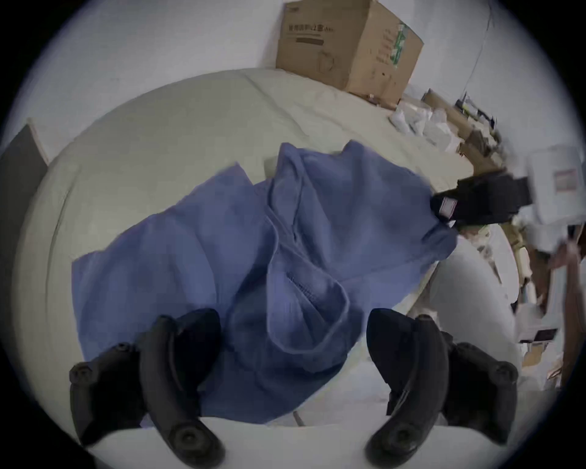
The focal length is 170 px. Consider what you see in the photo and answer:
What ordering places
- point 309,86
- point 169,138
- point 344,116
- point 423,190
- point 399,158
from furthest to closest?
1. point 309,86
2. point 344,116
3. point 399,158
4. point 169,138
5. point 423,190

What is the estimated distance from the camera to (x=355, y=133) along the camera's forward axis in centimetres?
28.5

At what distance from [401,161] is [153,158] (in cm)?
41.5

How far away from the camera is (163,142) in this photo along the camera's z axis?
0.659ft

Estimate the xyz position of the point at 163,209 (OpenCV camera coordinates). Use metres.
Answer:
(-0.133, -0.027, 0.145)

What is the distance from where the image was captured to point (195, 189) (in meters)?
0.16

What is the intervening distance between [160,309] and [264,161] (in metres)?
0.19

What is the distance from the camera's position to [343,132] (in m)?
0.28

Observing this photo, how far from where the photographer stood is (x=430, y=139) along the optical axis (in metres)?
0.45

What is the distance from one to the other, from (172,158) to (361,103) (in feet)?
1.96

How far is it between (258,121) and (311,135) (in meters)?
0.10

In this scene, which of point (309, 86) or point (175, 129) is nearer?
point (175, 129)

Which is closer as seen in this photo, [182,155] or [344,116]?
[182,155]

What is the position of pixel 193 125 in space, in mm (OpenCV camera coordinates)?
(-175, -193, 231)

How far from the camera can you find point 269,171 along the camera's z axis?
0.19 meters

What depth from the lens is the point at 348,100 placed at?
0.44 m

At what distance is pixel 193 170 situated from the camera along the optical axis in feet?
0.58

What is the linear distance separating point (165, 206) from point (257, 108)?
269 mm

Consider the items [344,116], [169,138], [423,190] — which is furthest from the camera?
[344,116]

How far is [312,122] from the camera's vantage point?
0.905 ft

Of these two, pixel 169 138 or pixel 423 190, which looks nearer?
pixel 423 190

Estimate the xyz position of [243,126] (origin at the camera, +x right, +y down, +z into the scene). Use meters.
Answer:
(-0.081, -0.176, 0.238)

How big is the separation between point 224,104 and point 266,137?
0.19 m
